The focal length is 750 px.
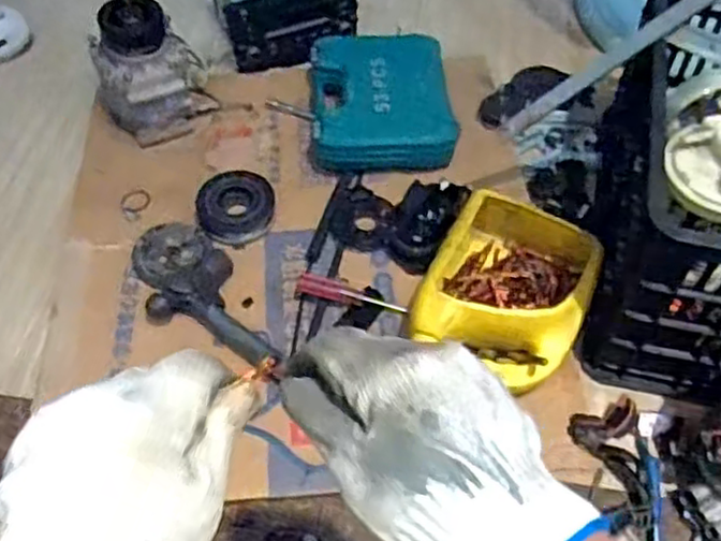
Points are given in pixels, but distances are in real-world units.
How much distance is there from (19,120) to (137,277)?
40.5cm

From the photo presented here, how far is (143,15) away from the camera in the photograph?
104.2 cm

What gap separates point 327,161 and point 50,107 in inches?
18.27

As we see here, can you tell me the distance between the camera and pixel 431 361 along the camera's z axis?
30.1cm

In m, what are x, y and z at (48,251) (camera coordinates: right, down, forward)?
(-0.419, -0.025, 1.006)

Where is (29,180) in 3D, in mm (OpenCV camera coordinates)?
(-487, -132, 1102)

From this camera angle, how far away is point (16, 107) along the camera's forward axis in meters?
1.19

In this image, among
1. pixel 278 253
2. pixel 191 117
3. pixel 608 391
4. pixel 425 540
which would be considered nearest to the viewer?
pixel 425 540

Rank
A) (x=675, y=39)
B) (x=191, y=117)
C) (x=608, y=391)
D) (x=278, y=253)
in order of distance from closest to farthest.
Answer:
(x=675, y=39) < (x=608, y=391) < (x=278, y=253) < (x=191, y=117)

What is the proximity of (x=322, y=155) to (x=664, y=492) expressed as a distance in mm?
622

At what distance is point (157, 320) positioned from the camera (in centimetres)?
92.5

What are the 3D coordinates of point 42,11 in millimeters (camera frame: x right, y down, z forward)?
(-573, -467, 1348)

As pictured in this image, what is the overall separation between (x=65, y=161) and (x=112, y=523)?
94.1 cm

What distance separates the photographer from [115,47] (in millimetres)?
1046

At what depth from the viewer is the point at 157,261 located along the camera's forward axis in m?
0.98

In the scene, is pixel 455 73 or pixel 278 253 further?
pixel 455 73

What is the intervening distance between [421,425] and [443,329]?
1.740ft

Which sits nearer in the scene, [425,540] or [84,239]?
[425,540]

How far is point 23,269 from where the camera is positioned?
988 mm

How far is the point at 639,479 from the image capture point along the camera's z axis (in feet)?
2.59

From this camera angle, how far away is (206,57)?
49.82 inches

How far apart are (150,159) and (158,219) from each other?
11.5 centimetres
